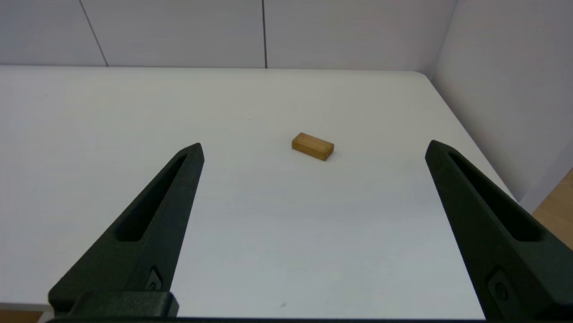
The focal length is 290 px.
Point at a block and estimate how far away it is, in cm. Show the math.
Location: (313, 146)
Endpoints: (294, 138), (331, 153)
Apparent span = sqrt((331 - 294)^2 + (153 - 138)^2) = 40 px
True span ≈ 6.2 cm
Depth = focal length * true span / apparent span = 290 * 6.2 / 40 = 45.0 cm
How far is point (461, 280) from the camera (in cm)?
28.0
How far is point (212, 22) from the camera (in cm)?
61.9
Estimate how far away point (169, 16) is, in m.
0.615
